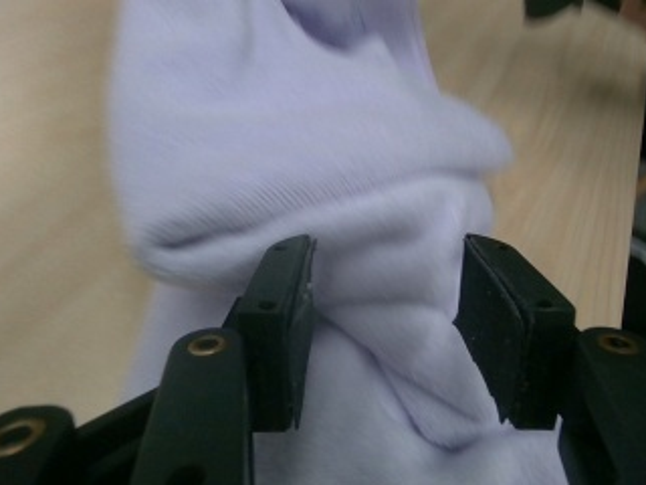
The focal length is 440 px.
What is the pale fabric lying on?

A light wood-look surface

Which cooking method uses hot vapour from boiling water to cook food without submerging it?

Steaming

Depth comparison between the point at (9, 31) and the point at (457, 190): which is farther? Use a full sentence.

Of the point at (9, 31) and the point at (457, 190), the more distant from the viewpoint is the point at (9, 31).

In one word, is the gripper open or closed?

Open

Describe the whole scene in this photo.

A close-up view shows a crumpled, pale lavender piece of fabric on a light wood-look surface. Two black gripper fingers reach in from the bottom, one on the left and one on the right. Part of a dark object is visible at the top right, and the picture is a little blurry.

